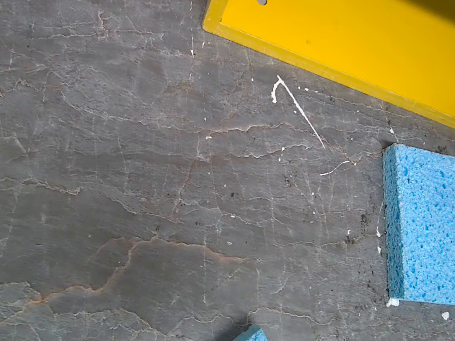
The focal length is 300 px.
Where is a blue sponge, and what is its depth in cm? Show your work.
Position in the image: (428, 215)
Edge pixels: (428, 151), (435, 302)
Size in the image = √((435 - 428)² + (302 - 151)²) = 151 px
True size ≈ 11.9 cm
Distance = focal length · true size / size in the image = 300 · 11.9 / 151 = 23.6 cm
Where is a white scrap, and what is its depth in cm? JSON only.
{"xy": [276, 75], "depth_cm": 25.6}
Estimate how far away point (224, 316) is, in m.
0.206
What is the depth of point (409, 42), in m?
0.285
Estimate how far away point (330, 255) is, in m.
0.235
